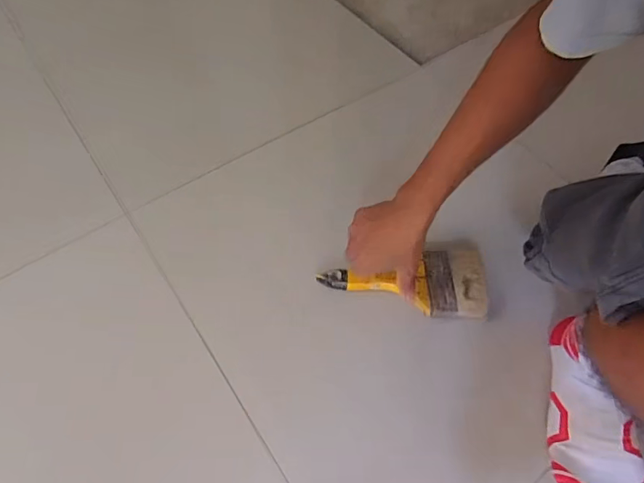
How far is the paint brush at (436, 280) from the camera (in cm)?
58.9
